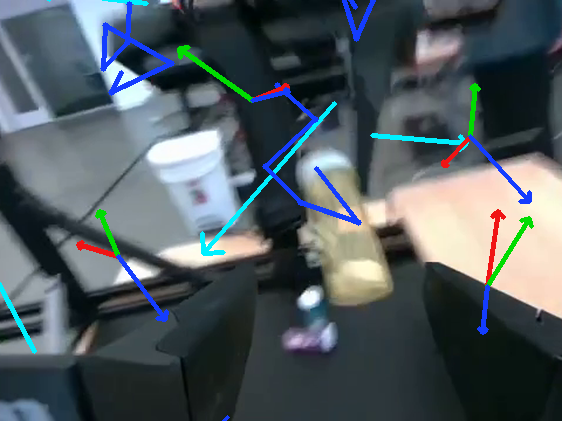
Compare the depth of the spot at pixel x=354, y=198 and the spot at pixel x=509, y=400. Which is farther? the spot at pixel x=354, y=198
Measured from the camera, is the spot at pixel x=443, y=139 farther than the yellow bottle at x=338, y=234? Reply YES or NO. YES
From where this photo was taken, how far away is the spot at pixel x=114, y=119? 5.423 m
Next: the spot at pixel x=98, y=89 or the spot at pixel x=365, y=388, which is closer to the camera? the spot at pixel x=365, y=388
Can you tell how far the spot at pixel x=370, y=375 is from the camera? 0.436 m
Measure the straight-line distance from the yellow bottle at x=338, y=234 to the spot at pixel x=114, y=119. 5.901 m
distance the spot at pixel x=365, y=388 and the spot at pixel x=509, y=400 0.400 m
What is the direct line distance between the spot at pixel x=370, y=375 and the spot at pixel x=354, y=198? 0.339 m
